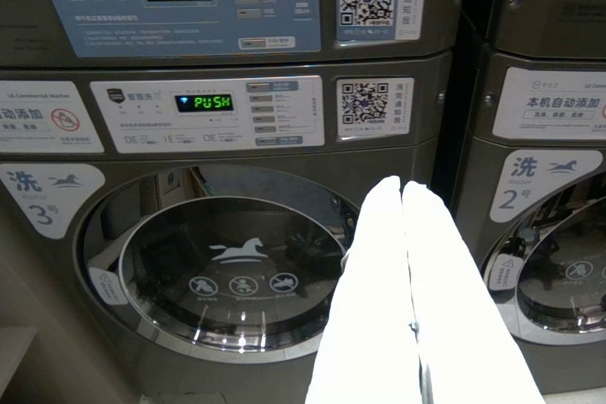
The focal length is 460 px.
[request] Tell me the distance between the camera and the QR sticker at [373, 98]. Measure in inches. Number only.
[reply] 23.5
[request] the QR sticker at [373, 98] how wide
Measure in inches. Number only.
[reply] 3.8
